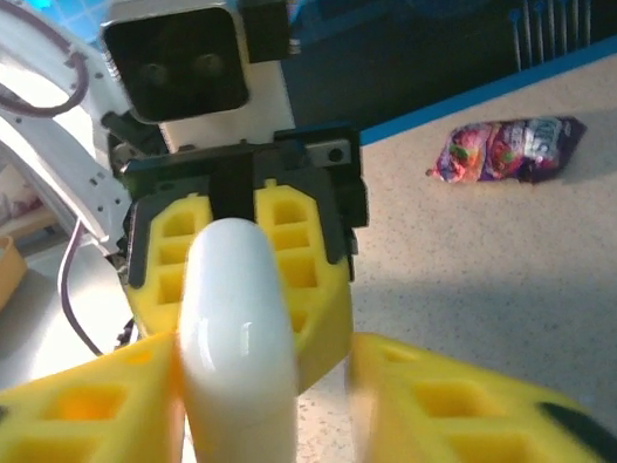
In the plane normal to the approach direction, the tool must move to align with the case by 0.6 cm to the left and 1.5 cm up.
